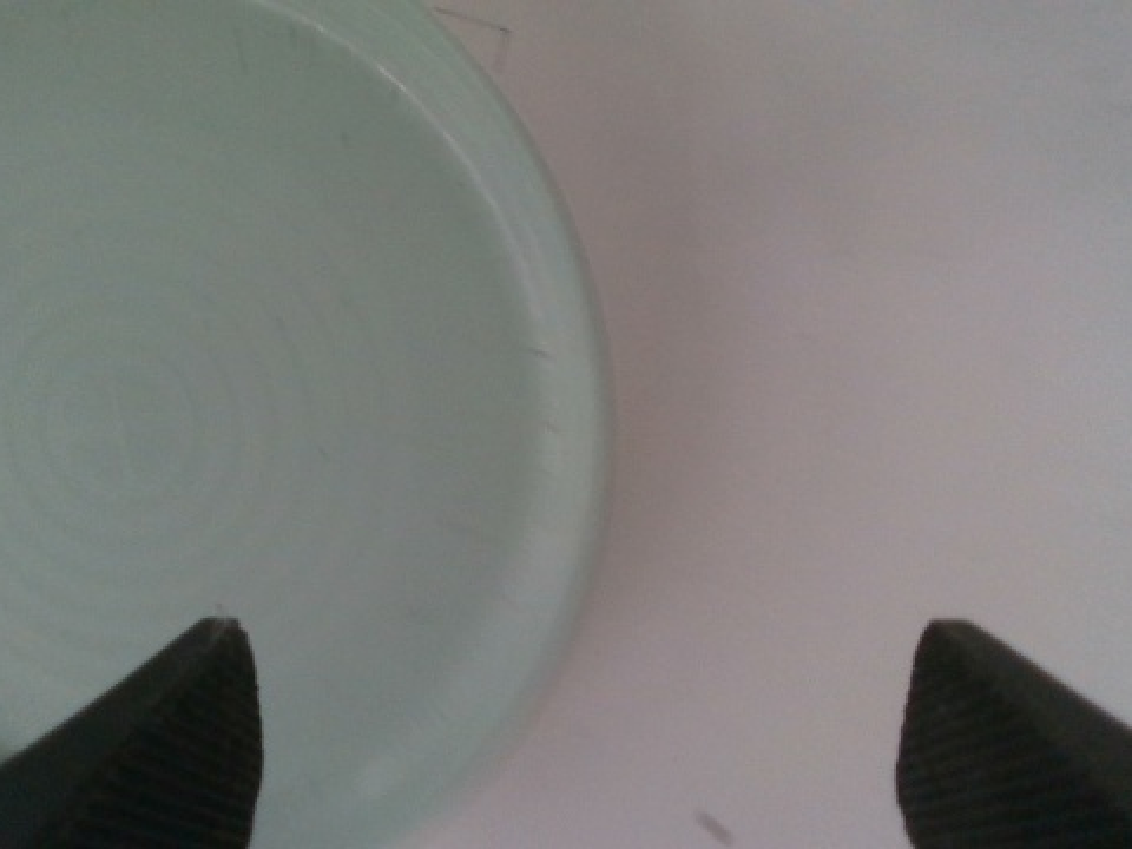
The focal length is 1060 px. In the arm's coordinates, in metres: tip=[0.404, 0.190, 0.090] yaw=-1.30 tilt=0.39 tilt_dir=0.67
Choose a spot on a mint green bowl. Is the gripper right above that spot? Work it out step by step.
Mint green bowl: at (185, 350)
Going straight down, the gripper lands at: (617, 609)
Error right in the picture ≈ -0.079 m
Error up in the picture ≈ 0.048 m
Picture right, in the arm's axes = (cos(yaw), sin(yaw)) = (cos(-1.30), sin(-1.30)) = (0.267, -0.964)
Picture up, in the arm's axes = (-sin(yaw), cos(yaw)) = (0.964, 0.267)
Move = error right × picture right + error up × picture up = -0.079 × (0.267, -0.964) + 0.048 × (0.964, 0.267) = (0.025, 0.089) m
Goal = tip + move = (0.404, 0.190) + (0.025, 0.089) = (0.429, 0.279) m
Length of the move = √(0.025² + 0.089²) = 0.092 m
Lined up (within 0.02 m)? 0.092 ≥ 0.02, so no
